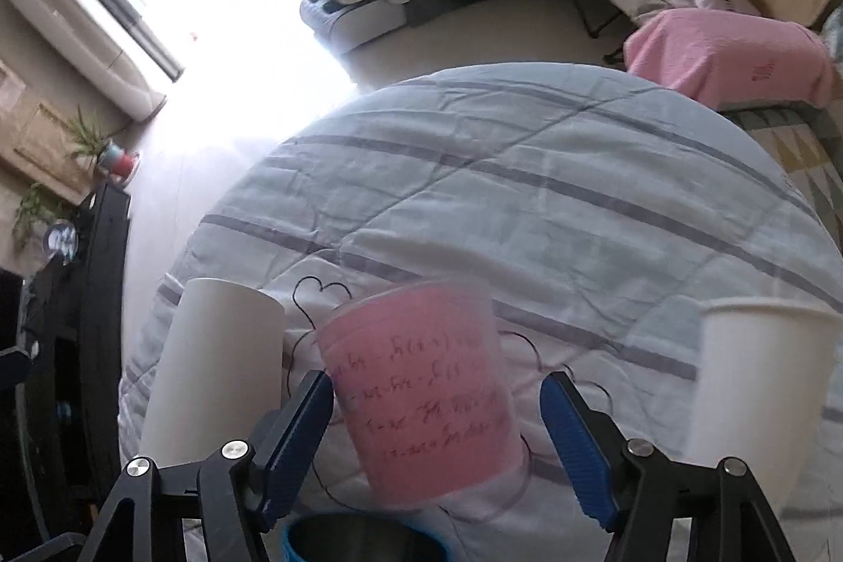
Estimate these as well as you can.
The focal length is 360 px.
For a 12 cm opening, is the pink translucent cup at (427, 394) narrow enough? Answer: Yes.
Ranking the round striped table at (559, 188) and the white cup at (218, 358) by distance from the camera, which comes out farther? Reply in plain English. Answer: The round striped table is deeper.
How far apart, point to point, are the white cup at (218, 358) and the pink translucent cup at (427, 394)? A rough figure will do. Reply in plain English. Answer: Just about 8 cm.
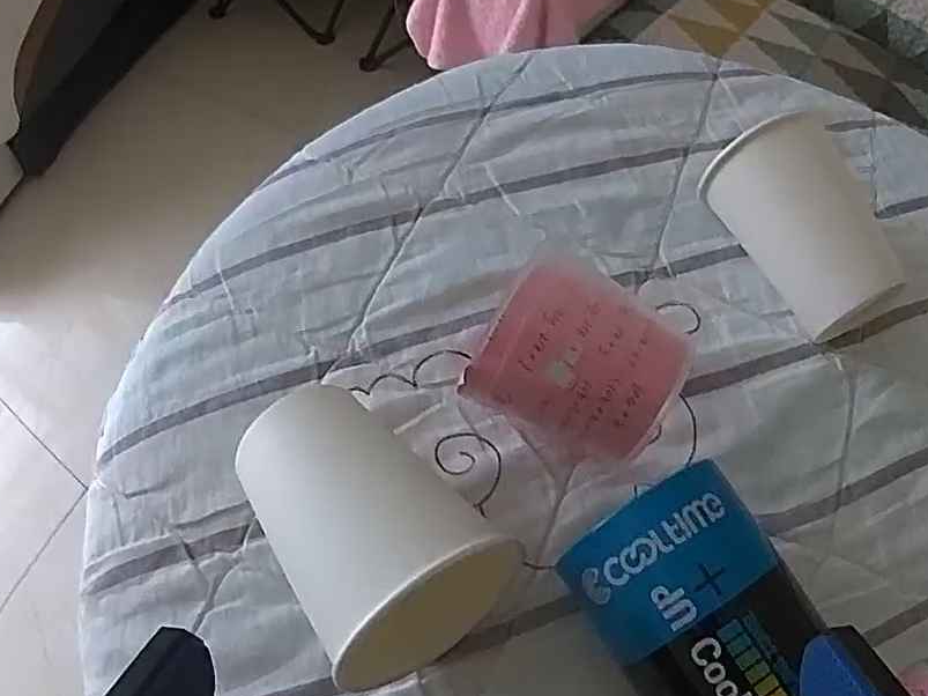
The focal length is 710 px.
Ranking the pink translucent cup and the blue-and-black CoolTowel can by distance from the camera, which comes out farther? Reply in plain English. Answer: The pink translucent cup is deeper.
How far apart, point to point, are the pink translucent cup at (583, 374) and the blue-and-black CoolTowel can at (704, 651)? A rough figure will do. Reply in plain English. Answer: Just about 10 cm.
